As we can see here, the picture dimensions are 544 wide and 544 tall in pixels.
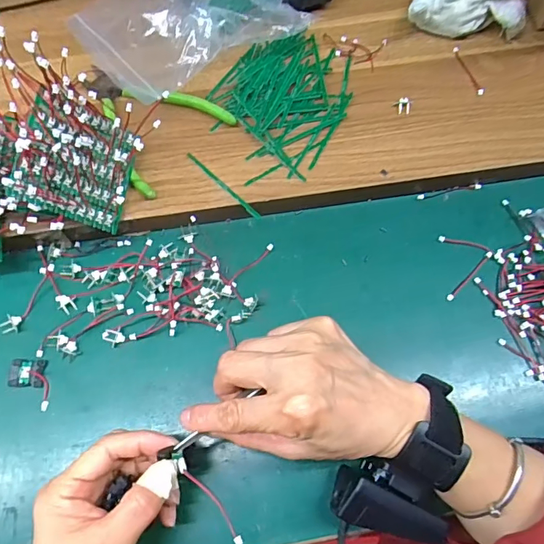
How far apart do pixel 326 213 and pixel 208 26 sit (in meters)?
0.19

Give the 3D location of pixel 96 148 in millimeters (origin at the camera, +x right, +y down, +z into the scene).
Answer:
(-135, -95, 359)

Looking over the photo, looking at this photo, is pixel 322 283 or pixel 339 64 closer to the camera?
pixel 322 283

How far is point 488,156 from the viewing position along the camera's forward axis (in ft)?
1.33

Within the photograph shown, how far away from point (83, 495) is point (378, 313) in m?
0.25

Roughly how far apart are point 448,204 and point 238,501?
0.982 feet

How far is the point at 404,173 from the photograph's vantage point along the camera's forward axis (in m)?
0.40

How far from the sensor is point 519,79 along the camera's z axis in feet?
1.40

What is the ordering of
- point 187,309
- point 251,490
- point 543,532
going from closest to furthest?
1. point 543,532
2. point 251,490
3. point 187,309

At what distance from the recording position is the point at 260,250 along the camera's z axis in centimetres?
39.7

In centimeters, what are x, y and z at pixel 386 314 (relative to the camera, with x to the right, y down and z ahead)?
(9.4, 3.5, 38.2)

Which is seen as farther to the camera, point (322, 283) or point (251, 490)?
point (322, 283)

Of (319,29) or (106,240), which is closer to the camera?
(106,240)

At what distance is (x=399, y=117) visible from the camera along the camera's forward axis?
417mm

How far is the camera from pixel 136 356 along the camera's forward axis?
36.7 centimetres

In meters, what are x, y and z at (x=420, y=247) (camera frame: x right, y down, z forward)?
(0.127, -0.021, 0.400)

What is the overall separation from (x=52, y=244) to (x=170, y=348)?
0.14 meters

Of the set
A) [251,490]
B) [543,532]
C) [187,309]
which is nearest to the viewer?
[543,532]

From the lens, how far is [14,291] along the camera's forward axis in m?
0.38

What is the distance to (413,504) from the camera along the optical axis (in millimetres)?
293

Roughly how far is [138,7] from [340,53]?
0.20 m

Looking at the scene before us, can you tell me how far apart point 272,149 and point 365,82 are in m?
0.11

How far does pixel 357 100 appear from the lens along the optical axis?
1.380ft
